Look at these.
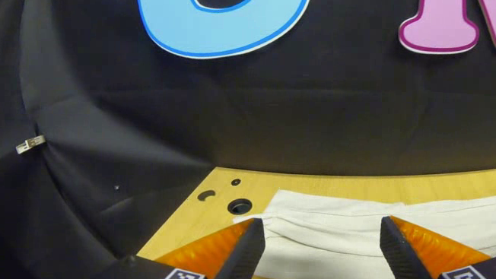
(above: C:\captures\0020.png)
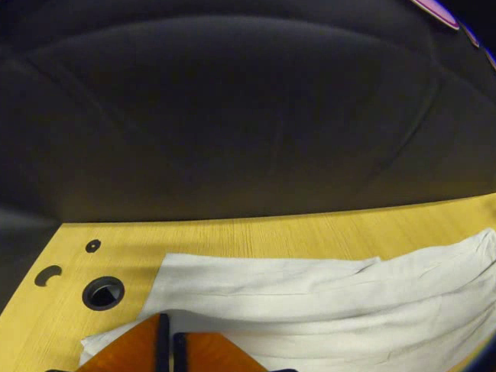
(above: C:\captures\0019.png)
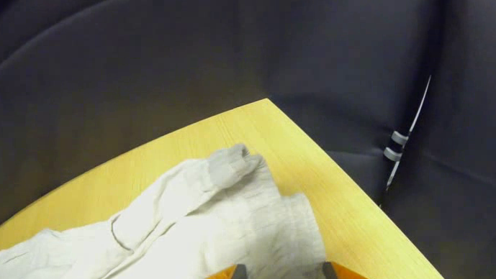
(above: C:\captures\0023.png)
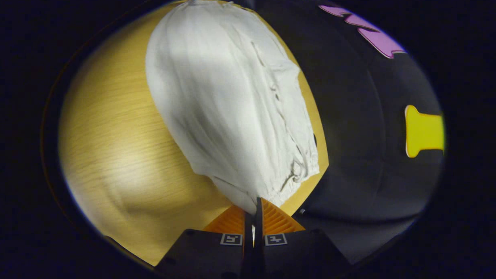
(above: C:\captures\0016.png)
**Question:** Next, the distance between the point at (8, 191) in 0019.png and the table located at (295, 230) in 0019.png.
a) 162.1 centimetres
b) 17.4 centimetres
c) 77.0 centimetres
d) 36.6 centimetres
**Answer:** d

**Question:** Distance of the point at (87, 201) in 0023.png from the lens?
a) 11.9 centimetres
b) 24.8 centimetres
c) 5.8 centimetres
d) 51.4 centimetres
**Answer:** b

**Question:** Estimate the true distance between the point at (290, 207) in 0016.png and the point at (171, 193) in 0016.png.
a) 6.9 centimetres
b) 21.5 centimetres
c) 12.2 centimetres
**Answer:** b

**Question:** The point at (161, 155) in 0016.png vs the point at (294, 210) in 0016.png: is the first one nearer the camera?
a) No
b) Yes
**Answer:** b

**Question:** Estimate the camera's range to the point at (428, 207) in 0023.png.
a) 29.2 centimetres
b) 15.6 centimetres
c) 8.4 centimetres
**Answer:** a

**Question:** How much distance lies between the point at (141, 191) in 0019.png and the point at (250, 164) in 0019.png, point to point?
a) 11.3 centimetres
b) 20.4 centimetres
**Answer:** a

